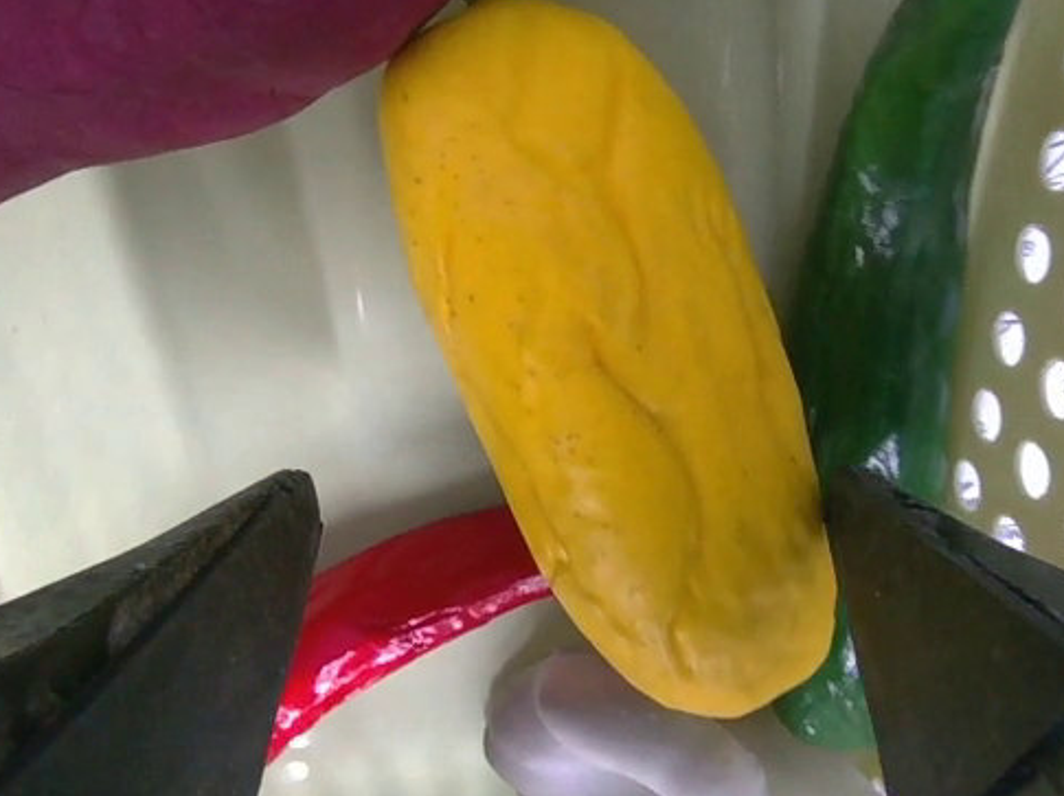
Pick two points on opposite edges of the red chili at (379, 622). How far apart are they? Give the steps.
True span ≈ 2.3 cm
Edge pixels: (343, 562), (405, 666)
Span in pixels = √((405 - 343)² + (666 - 562)²) = 121 px
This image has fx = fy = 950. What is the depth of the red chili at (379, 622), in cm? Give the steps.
Depth = focal length × true span / span in pixels = 950 × 2.3 / 121 = 18.1 cm
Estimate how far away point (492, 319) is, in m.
0.12
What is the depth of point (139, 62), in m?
0.10
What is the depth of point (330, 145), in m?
0.15
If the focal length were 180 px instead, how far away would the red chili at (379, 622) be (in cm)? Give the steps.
Depth = focal length × true span / span in pixels = 180 × 2.3 / 121 = 3.4 cm
